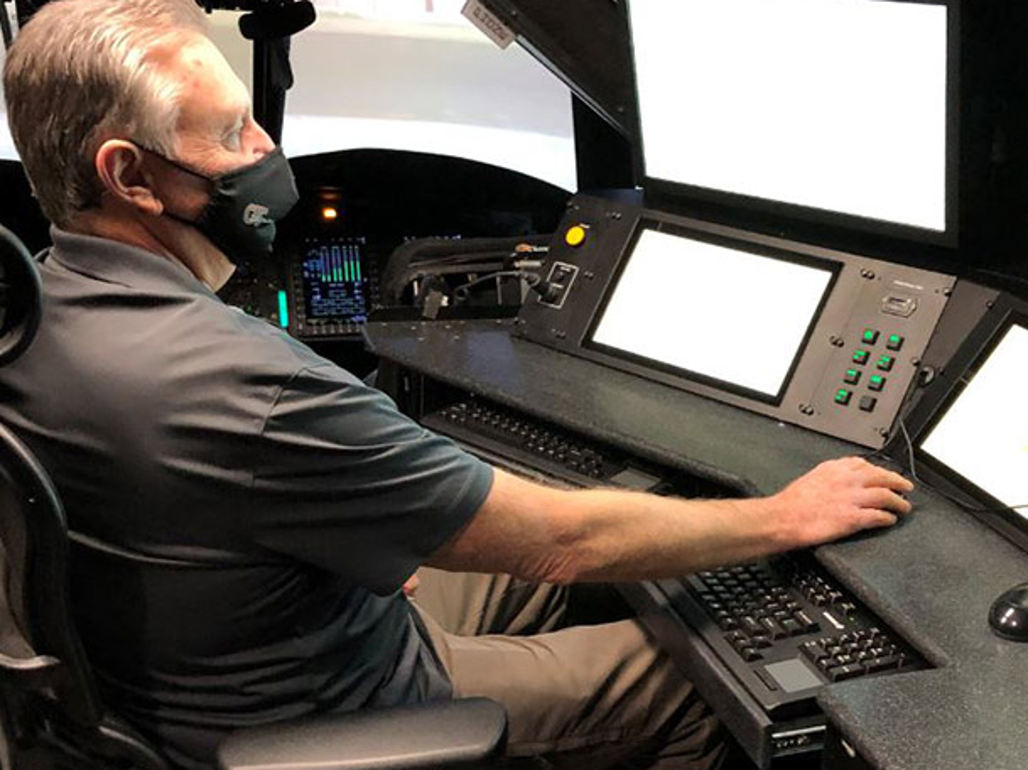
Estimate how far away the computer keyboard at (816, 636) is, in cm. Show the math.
Edge pixels: (677, 587), (925, 662)
Actual span ~ 27.0 cm
Span in the image = sqrt((925 - 677)**2 + (662 - 587)**2) = 259 px
Focal length ~ 1290 px
Depth = focal length * actual span / span in the image = 1290 * 27.0 / 259 = 134.5 cm
